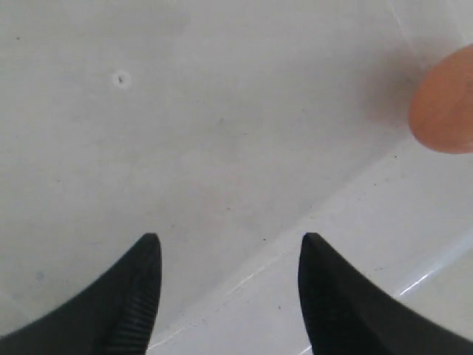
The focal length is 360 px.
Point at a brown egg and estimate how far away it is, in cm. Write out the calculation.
Location: (440, 120)
Edges: (441, 62), (441, 151)
Apparent span = 151 - 62 = 89 px
Actual span ≈ 3.7 cm
Depth = focal length * actual span / apparent span = 360 * 3.7 / 89 = 15.0 cm
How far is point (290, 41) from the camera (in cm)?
16.3
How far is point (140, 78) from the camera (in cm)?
15.7
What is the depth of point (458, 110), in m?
0.14
